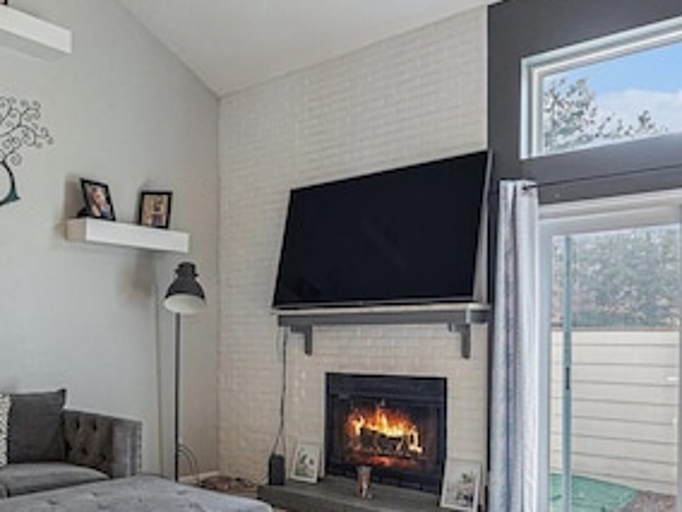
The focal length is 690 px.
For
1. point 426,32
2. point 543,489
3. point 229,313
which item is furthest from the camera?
point 229,313

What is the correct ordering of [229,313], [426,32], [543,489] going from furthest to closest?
[229,313], [426,32], [543,489]

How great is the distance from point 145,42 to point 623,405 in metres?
4.17

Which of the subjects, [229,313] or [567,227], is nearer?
[567,227]

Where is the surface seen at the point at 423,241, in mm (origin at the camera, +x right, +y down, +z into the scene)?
(502, -69, 4396)

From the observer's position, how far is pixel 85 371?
15.2ft

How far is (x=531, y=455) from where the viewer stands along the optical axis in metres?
3.89

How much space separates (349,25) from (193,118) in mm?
1541

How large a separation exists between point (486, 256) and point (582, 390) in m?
0.96

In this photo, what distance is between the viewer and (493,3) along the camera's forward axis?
4.47 meters

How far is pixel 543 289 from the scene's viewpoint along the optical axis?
4.17 metres

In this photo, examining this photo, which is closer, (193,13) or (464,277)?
(464,277)

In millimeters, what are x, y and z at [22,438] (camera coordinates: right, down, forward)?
(-1917, 1097, 3878)

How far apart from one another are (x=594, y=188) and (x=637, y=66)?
710 millimetres

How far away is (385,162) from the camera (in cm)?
484

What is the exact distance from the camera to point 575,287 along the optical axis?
4106 mm

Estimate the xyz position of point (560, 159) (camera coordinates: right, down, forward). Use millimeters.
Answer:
(1236, -521, 4142)

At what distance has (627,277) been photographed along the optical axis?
393 centimetres

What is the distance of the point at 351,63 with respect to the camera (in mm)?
5106

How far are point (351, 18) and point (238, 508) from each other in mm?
3374

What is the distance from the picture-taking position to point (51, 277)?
14.9 feet

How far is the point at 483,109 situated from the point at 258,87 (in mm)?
2021
